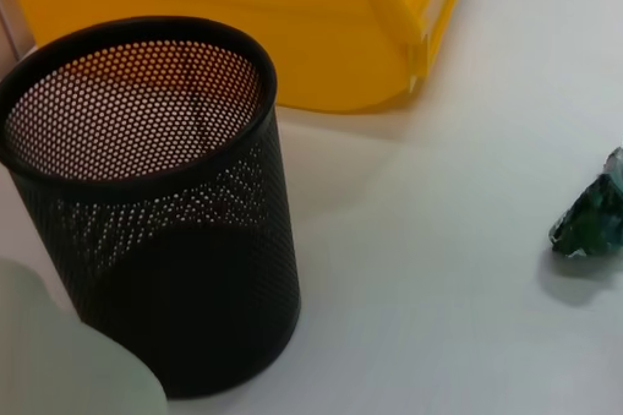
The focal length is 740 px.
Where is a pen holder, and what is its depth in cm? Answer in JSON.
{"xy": [159, 198], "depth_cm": 19.5}
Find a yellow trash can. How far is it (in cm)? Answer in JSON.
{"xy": [280, 4], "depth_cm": 32.6}
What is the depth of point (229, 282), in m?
0.232
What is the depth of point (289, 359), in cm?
27.3
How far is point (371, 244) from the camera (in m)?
0.312
